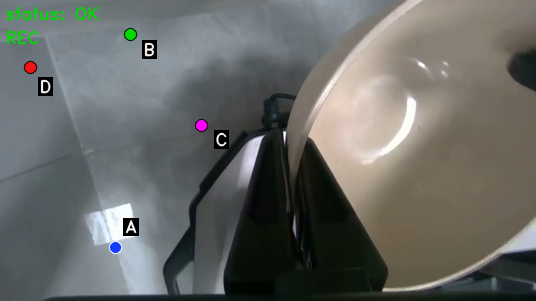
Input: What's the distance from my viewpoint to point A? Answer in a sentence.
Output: Point A is at a depth of 683 mm.
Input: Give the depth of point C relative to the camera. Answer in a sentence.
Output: The depth of point C is 628 mm.
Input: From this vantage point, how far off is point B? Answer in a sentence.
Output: From where the picture was taken, point B is about 552 mm away.
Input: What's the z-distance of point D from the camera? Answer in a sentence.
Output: Along the camera's viewing axis, point D is 493 mm out.
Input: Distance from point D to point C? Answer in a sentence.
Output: The straight-line distance between point C and point D is 322 mm.
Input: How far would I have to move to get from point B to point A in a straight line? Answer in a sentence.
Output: Measured in 3D, the distance from point B to point A is 505 mm.
